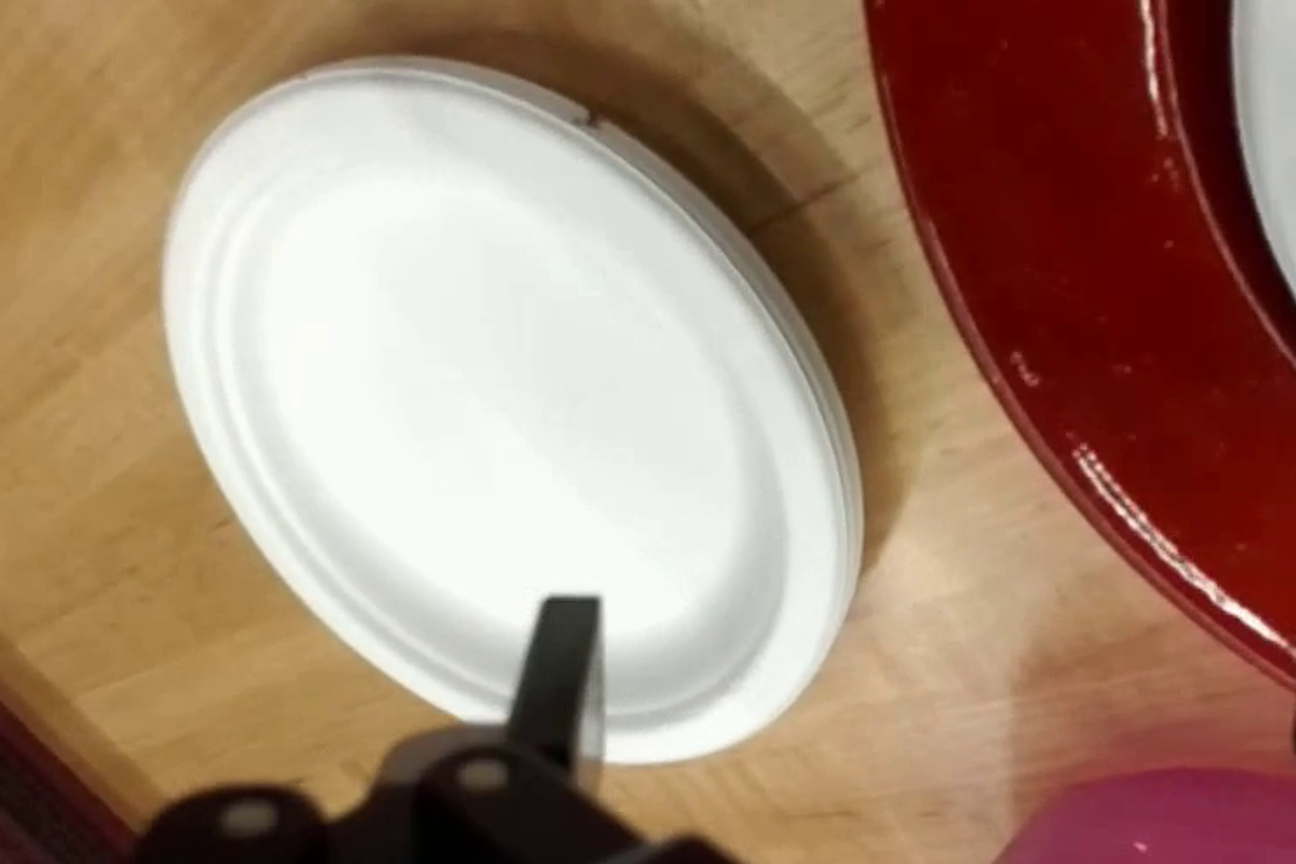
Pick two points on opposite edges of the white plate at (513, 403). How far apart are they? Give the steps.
Actual size ≈ 14.6 cm
Edges: (226, 121), (799, 694)
Size in pixels = sqrt((799 - 226)^2 + (694 - 121)^2) = 810 px
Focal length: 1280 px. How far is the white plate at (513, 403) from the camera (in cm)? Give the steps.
Depth = focal length * actual size / size in pixels = 1280 * 14.6 / 810 = 23.1 cm
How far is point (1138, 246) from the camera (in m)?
0.170
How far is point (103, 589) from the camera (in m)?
0.378
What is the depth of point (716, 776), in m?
0.301
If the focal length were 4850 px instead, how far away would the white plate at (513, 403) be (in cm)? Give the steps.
Depth = focal length * actual size / size in pixels = 4850 * 14.6 / 810 = 87.4 cm
